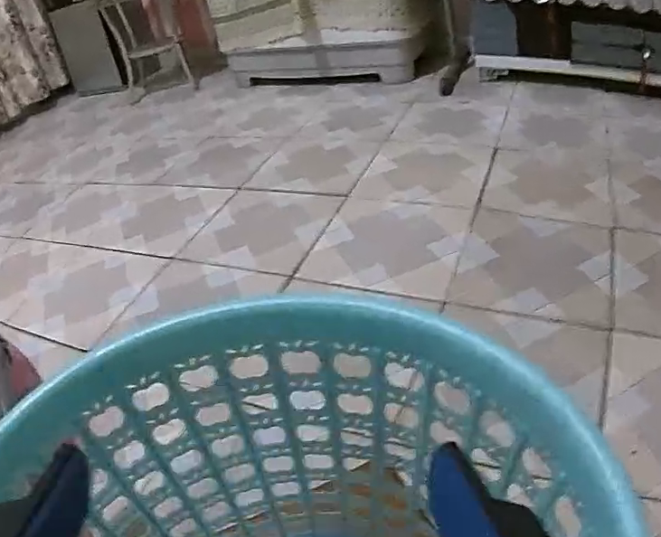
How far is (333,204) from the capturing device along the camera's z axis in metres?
1.273

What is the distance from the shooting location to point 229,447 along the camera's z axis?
0.266 metres

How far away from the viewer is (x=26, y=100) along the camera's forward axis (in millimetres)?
2505

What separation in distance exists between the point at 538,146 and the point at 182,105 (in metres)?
1.379

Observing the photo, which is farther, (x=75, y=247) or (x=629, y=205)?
(x=75, y=247)

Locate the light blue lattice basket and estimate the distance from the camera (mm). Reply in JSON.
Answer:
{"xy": [255, 321], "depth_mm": 232}

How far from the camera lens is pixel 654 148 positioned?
4.244 feet

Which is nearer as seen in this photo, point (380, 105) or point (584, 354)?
point (584, 354)

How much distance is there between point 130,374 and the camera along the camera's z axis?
0.736 feet

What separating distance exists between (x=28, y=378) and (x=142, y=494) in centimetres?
29.7

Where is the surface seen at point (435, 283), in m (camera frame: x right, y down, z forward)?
(0.192, 0.026, 1.005)

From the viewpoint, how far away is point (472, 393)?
207 millimetres

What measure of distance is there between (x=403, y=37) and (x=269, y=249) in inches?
39.92

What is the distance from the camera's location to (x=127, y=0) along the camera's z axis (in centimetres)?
227.6

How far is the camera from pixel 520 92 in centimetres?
166.9

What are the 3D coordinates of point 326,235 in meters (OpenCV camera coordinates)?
(-0.007, -0.070, 1.180)

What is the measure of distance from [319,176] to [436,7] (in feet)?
3.124

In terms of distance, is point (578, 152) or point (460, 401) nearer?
point (460, 401)
